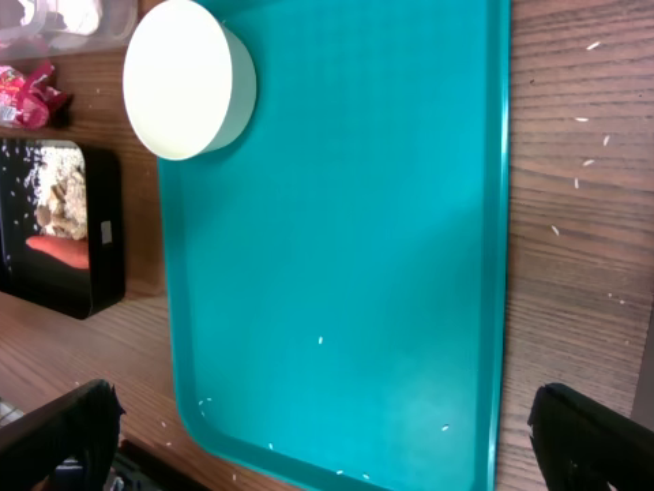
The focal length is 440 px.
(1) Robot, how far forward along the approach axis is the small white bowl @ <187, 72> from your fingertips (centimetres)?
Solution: About 29.8 centimetres along the axis.
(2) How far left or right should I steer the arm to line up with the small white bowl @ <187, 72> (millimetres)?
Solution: It's 110 millimetres to the left.
